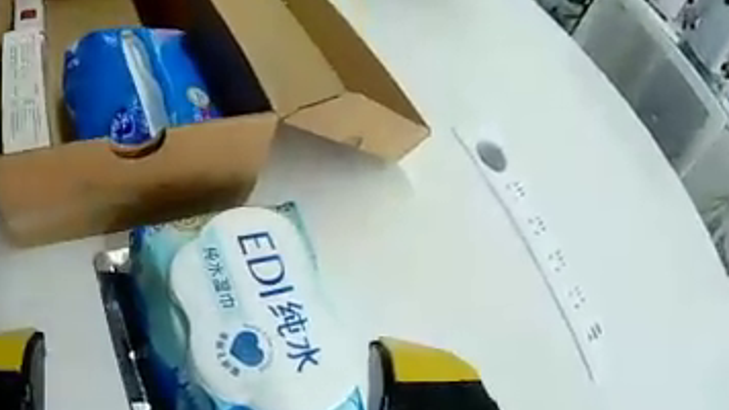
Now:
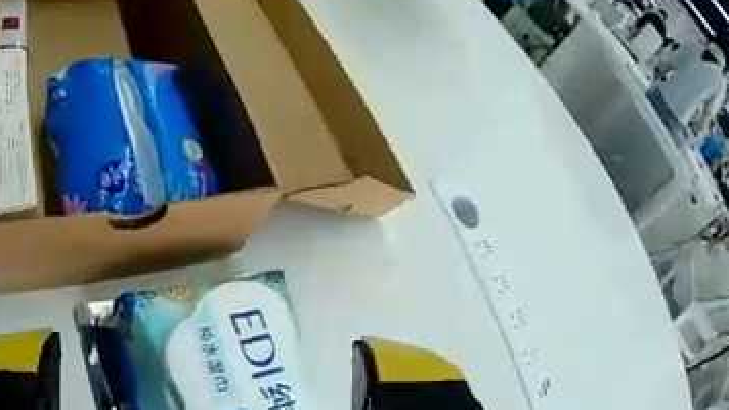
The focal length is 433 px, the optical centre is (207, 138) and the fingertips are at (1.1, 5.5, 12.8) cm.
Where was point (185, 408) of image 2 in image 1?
[190, 328]
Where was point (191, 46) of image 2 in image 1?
[194, 12]
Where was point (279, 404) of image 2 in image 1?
[290, 323]
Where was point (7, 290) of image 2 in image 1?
[29, 241]
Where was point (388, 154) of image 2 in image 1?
[388, 80]
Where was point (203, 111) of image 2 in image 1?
[208, 64]
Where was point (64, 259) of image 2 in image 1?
[78, 200]
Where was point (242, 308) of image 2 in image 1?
[250, 231]
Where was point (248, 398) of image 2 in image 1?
[256, 316]
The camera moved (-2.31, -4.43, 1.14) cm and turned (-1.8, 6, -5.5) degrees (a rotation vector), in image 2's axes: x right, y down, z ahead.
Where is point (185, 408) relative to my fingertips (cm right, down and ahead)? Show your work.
In image 1: (190, 328)
Lens distortion: too large to triangulate
Depth ≈ 15.9 cm
Right of the camera ≈ -0.9 cm
Down from the camera ≈ 11.6 cm
From the fingertips = (right, down, depth) - fingertips = (-0.9, 11.6, 15.9) - (1.1, 5.5, 12.8) = (-2.0, 6.1, 3.1) cm
Is that point where the fingertips would close? no
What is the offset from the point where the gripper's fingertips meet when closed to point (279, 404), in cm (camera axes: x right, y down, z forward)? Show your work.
In image 1: (290, 323)
Lens distortion: too large to triangulate
Depth ≈ 17.0 cm
Right of the camera ≈ 3.3 cm
Down from the camera ≈ 12.3 cm
From the fingertips = (right, down, depth) - fingertips = (3.3, 12.3, 17.0) - (1.1, 5.5, 12.8) = (2.2, 6.8, 4.2) cm
Is that point where the fingertips would close? no
